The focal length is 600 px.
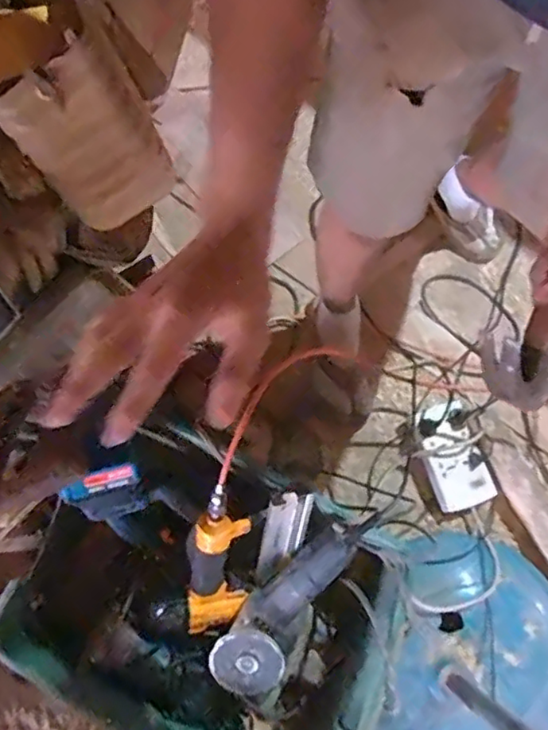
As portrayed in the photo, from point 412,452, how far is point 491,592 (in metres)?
0.273

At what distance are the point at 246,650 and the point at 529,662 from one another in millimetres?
524

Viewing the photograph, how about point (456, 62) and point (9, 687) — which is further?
point (9, 687)

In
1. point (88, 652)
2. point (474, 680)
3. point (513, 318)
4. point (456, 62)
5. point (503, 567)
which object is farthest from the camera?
point (513, 318)

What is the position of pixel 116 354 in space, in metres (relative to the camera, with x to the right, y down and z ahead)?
(-0.098, -0.007, 0.368)

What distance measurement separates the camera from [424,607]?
3.560 feet

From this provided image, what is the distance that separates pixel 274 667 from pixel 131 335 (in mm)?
657

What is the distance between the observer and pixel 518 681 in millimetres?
1050

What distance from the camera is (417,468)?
1193mm

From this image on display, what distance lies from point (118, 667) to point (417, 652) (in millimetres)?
494

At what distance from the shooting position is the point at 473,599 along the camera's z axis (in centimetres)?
110.1

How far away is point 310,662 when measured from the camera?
98.5 centimetres

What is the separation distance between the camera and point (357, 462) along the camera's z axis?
1208 millimetres

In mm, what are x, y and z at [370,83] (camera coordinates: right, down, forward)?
(89, -265, 573)

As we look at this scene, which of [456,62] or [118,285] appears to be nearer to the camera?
[456,62]

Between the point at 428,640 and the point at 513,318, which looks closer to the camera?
the point at 428,640

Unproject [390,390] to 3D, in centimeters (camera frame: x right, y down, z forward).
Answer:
(23.0, 5.1, 124.2)

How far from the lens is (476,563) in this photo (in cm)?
114.1

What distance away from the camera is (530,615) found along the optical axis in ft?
3.647

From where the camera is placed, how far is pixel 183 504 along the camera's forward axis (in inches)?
37.81

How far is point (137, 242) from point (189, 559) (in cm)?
49.3

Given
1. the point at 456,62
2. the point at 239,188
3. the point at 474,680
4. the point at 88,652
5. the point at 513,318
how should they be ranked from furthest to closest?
the point at 513,318 > the point at 474,680 > the point at 88,652 > the point at 456,62 > the point at 239,188

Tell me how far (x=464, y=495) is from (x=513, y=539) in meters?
0.117
